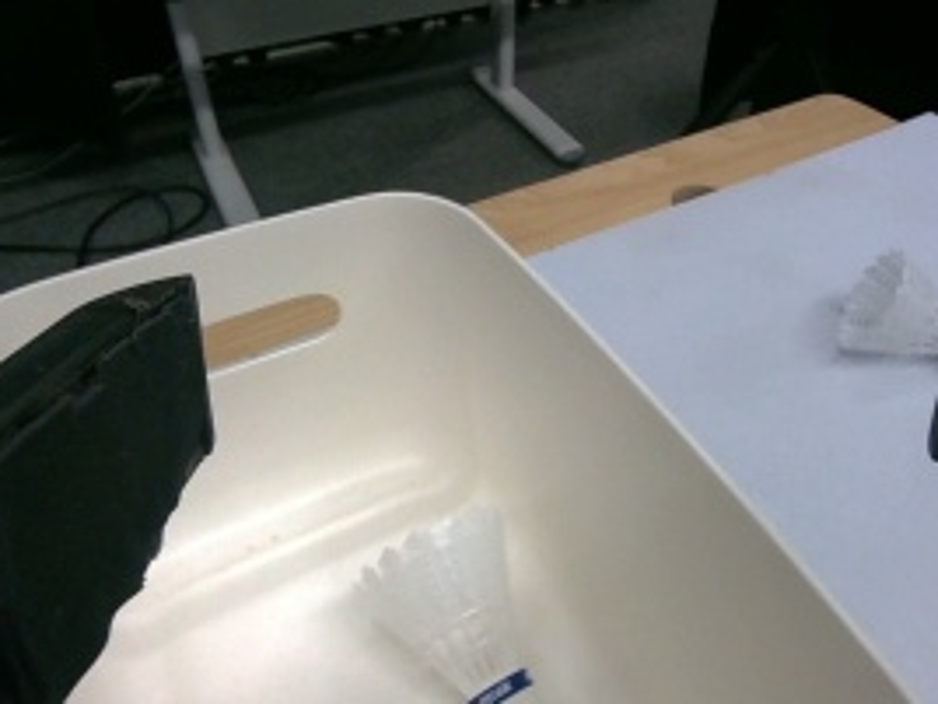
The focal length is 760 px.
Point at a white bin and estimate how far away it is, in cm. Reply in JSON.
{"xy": [456, 401], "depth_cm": 34.1}
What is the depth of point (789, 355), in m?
0.435
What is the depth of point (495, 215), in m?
0.570
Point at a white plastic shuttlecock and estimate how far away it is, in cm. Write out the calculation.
Position in the image: (435, 586)
Edges: (381, 623), (508, 600)
Span in the image = √((508 − 381)² + (623 − 600)²) = 129 px
True span ≈ 5.2 cm
Distance from the camera = focal length × true span / span in the image = 760 × 5.2 / 129 = 30.6 cm
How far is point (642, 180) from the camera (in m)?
0.611
